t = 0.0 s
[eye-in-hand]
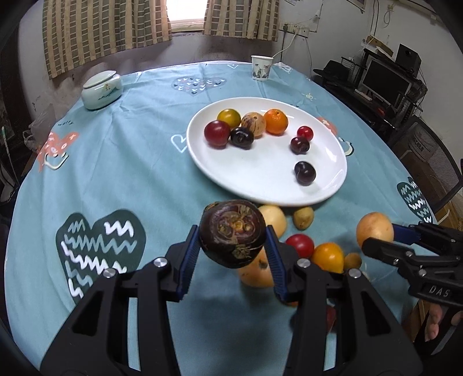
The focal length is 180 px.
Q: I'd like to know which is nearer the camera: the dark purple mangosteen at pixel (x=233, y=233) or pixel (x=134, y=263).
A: The dark purple mangosteen at pixel (x=233, y=233)
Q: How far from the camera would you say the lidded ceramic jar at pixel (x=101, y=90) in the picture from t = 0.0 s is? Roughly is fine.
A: Approximately 13 inches
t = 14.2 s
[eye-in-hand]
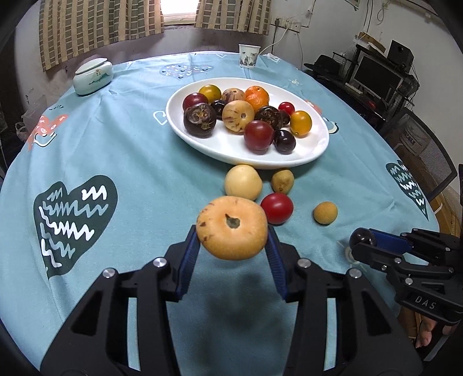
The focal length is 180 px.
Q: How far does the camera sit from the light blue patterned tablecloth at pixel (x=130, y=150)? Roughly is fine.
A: Approximately 8 inches
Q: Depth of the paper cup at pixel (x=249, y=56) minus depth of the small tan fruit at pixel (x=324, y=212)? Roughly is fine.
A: Approximately 12 inches
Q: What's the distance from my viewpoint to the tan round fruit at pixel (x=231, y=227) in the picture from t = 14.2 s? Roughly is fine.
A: Approximately 4 inches
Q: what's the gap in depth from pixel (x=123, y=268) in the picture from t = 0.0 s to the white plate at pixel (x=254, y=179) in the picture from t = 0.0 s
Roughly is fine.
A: Approximately 3 inches
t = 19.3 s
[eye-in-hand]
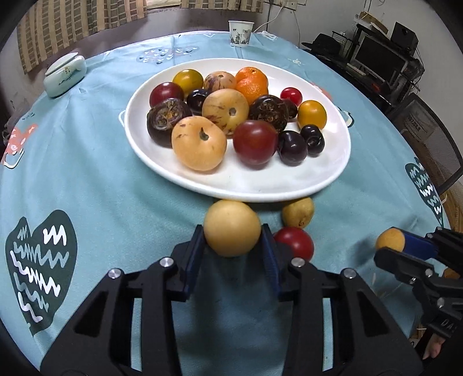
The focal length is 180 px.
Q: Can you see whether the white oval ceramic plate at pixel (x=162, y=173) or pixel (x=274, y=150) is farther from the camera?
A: Pixel (x=274, y=150)
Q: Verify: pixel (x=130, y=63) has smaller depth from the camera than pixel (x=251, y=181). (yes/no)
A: No
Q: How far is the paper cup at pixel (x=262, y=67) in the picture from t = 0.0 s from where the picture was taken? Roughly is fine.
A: Approximately 19 inches
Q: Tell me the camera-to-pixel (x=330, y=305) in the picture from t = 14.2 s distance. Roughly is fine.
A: Approximately 5 inches
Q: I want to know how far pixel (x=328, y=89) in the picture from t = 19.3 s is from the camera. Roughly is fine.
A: Approximately 11 inches
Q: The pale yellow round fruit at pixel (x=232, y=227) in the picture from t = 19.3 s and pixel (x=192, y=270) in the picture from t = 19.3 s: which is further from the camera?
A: The pale yellow round fruit at pixel (x=232, y=227) in the picture from t = 19.3 s
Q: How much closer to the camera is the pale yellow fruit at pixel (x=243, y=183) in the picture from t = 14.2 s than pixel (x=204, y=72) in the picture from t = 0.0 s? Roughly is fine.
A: 13 inches
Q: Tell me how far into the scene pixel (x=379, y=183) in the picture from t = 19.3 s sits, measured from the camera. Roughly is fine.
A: Approximately 7 inches
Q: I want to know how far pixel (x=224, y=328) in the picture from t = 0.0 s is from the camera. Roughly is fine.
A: Approximately 5 inches
